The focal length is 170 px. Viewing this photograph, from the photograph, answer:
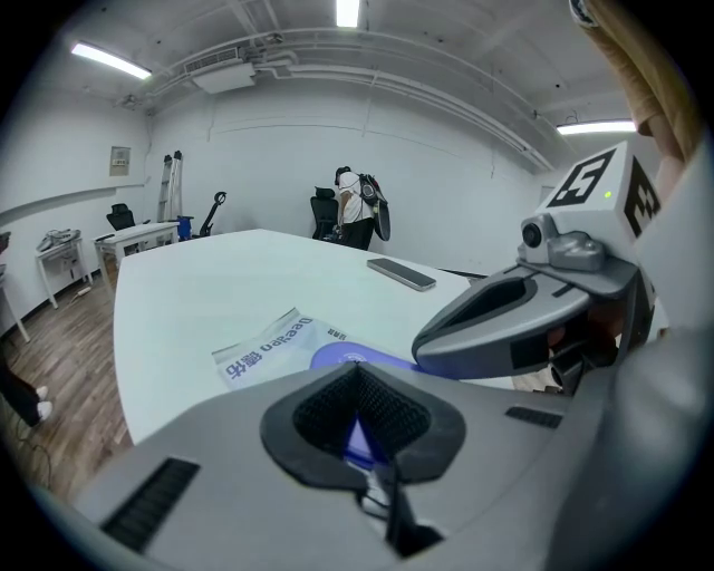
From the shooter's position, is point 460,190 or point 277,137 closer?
point 277,137

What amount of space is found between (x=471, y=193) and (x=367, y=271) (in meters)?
3.439

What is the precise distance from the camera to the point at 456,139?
216.1 centimetres

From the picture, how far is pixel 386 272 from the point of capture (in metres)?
0.372

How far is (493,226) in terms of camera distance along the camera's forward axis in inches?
111.45

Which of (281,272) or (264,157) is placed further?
(264,157)

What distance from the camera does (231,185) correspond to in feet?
7.176

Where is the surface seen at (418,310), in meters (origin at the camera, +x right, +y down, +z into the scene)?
(0.101, 0.045, 0.254)

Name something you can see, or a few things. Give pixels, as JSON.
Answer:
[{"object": "purple lid", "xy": [344, 356]}]

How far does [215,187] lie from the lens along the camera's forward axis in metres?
2.153

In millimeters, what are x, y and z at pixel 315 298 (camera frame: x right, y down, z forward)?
(-59, 25, 250)

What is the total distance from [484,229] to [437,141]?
6.263 ft

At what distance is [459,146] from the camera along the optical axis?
221.2 cm

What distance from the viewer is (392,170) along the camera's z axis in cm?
235.2

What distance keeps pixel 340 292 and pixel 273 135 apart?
3099mm

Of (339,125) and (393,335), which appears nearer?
(393,335)

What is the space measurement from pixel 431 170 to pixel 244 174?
3.045 metres

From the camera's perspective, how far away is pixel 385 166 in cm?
232.9
